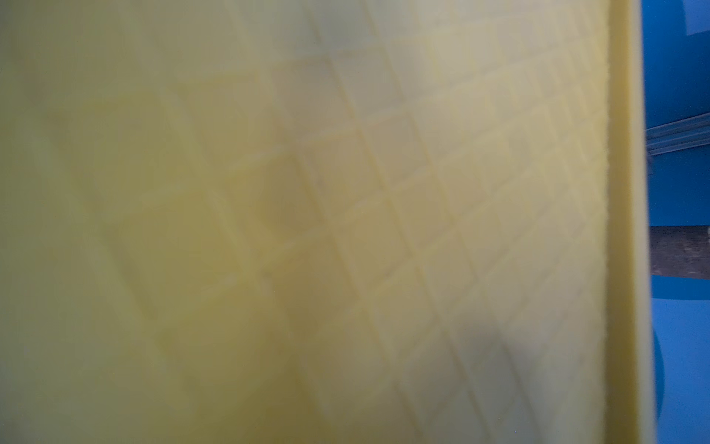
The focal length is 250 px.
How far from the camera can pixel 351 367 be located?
0.08m

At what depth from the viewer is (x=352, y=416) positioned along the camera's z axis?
6.6 centimetres

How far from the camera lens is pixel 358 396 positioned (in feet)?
0.23

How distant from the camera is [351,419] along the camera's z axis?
0.211ft
